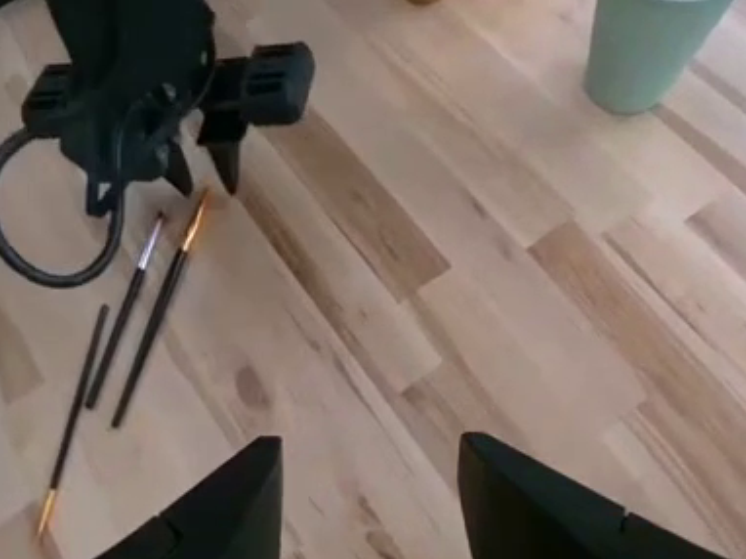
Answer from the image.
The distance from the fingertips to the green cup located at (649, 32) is 37cm.
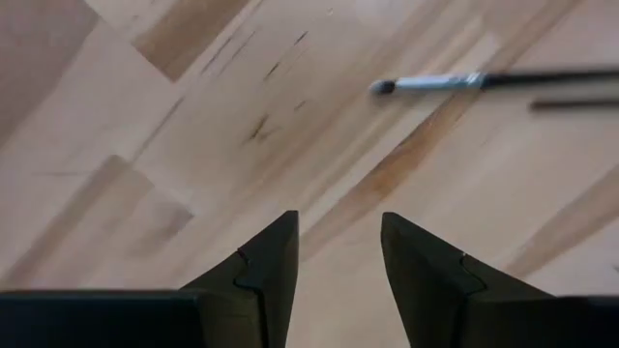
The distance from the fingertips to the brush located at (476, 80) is 10cm.
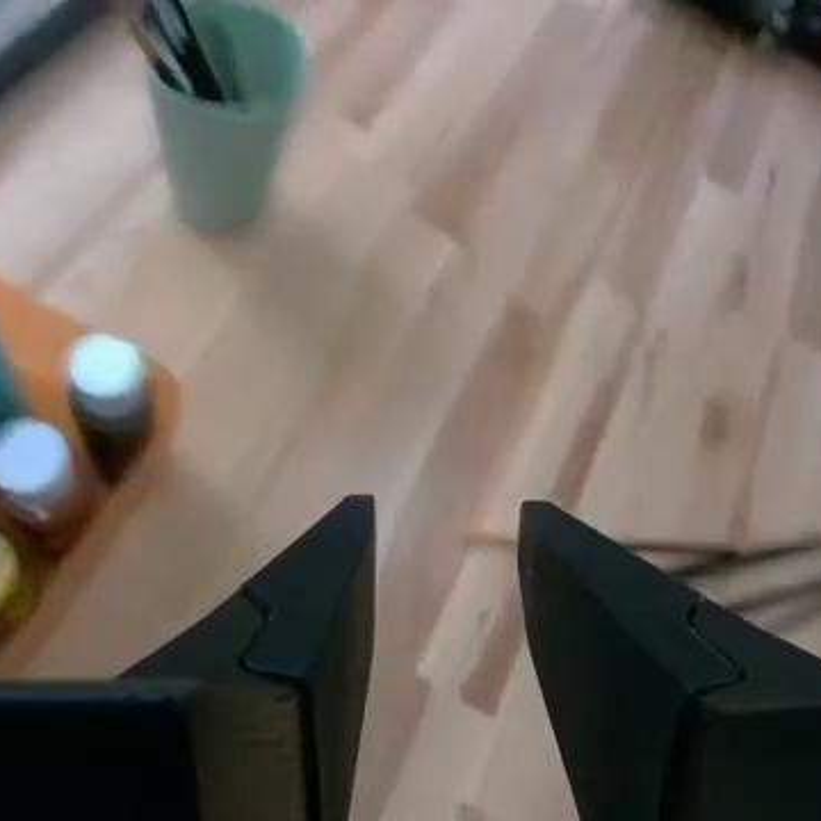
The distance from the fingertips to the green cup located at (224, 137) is 30cm.
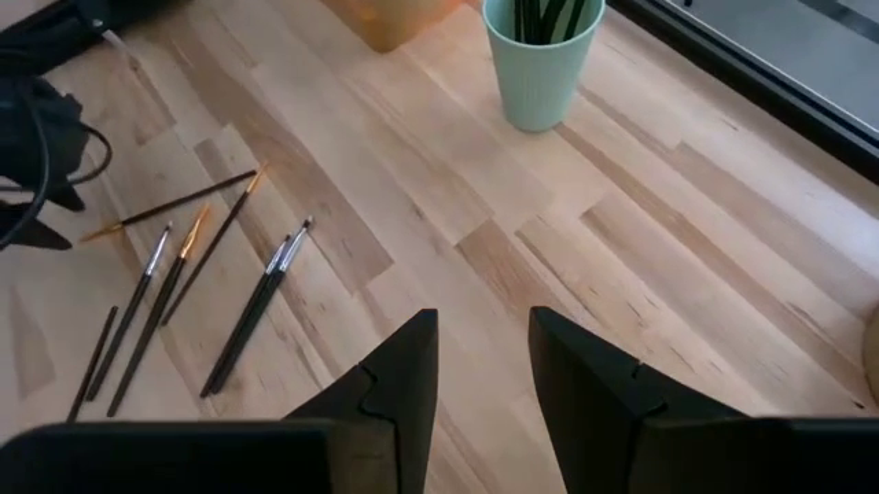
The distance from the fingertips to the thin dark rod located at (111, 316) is 39cm.
